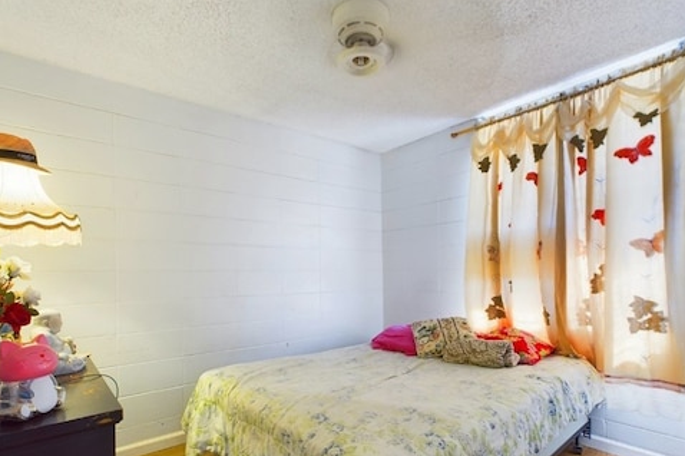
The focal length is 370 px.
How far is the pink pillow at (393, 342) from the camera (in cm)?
270.1
